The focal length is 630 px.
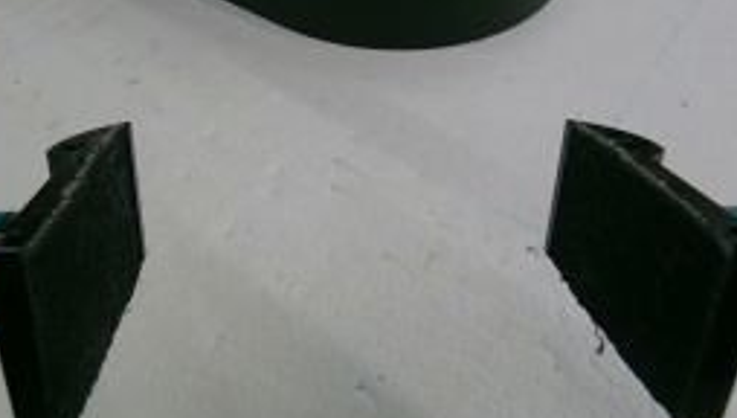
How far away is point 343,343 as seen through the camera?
0.16m

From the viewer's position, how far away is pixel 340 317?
165mm

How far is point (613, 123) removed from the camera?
21.7cm

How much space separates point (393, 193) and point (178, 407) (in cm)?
8.7

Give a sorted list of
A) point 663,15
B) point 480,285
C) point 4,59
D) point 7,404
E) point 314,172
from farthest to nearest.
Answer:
point 663,15, point 4,59, point 314,172, point 480,285, point 7,404

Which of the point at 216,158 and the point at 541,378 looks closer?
the point at 541,378

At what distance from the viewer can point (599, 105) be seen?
222mm

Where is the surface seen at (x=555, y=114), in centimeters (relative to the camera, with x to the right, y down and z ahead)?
(6.2, -3.2, 21.9)

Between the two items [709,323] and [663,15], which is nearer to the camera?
[709,323]

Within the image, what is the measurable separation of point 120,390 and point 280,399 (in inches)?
1.55

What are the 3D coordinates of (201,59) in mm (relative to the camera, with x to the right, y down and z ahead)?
(-63, -56, 231)

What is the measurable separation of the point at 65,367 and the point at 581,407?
120 mm

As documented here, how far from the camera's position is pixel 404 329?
0.539ft

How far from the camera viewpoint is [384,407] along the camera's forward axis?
0.494 feet

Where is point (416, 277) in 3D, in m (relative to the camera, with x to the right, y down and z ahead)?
(0.012, 0.018, 0.174)

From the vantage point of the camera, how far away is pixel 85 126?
0.675 feet

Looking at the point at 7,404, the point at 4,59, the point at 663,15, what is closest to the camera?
the point at 7,404

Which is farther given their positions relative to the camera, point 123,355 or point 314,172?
point 314,172

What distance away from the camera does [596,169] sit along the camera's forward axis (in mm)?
102

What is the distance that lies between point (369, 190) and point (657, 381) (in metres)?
0.12

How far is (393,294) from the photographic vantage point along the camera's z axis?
17.0cm

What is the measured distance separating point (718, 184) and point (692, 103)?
0.122ft

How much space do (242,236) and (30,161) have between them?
79 mm
